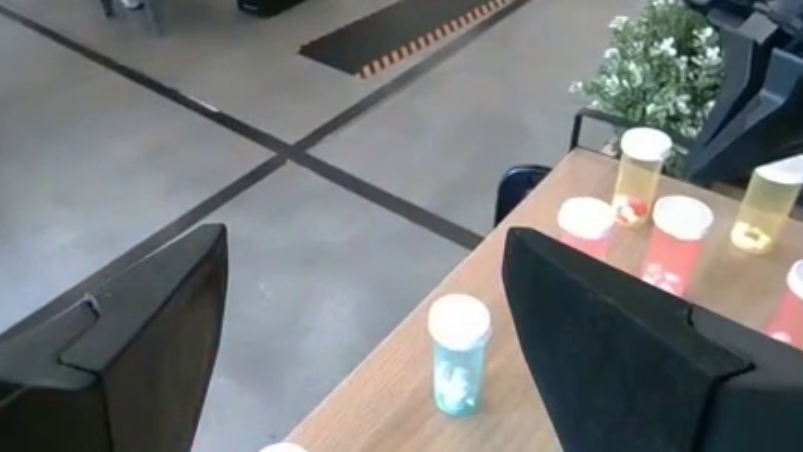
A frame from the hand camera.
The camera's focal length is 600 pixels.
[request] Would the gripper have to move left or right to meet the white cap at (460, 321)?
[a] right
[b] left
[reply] a
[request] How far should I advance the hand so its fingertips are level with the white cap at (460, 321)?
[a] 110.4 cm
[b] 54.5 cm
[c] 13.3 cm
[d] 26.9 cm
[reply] c
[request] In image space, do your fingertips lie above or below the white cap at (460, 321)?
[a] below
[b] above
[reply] b
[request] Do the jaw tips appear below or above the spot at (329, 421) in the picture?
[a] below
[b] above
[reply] b
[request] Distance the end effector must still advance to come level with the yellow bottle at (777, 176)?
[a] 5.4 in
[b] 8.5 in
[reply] b
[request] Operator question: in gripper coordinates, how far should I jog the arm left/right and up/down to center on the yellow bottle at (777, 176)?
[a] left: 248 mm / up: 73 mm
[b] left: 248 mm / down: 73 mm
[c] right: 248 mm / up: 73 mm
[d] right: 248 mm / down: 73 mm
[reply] d
